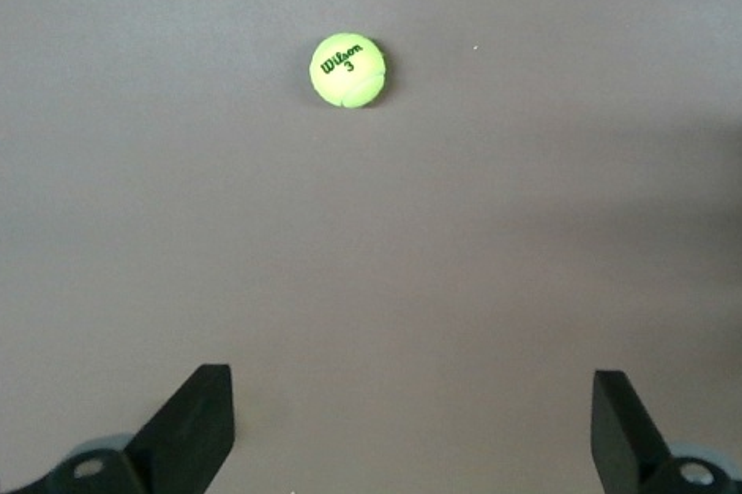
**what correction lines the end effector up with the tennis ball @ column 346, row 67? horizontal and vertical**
3.3 inches to the left; 4.8 inches up.

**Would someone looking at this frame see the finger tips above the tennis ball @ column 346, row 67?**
No.

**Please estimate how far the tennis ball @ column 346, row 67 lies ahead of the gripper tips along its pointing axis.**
15.4 inches.

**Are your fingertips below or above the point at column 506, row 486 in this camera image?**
Above.

